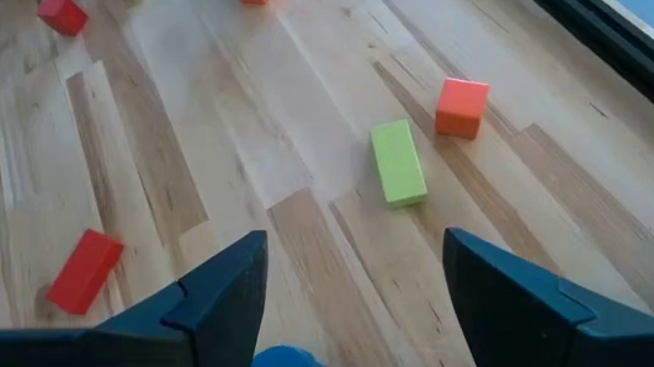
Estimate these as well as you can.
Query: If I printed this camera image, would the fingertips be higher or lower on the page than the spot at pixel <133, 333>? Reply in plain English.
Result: In the camera image, the fingertips appear higher than the spot at pixel <133, 333>.
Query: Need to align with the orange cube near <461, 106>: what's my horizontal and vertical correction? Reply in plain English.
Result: Approximately 85 millimetres to the right and 5 millimetres up.
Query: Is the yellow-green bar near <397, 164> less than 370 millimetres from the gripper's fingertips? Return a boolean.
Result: True
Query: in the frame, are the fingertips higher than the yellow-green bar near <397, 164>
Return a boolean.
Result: False.
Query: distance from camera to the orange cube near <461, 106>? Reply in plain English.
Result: 276 millimetres or so.
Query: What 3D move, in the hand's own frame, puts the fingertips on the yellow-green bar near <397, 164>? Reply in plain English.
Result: The hand-frame displacement from the fingertips to the yellow-green bar near <397, 164> is 42 millimetres to the right, 36 millimetres down and 177 millimetres forward.
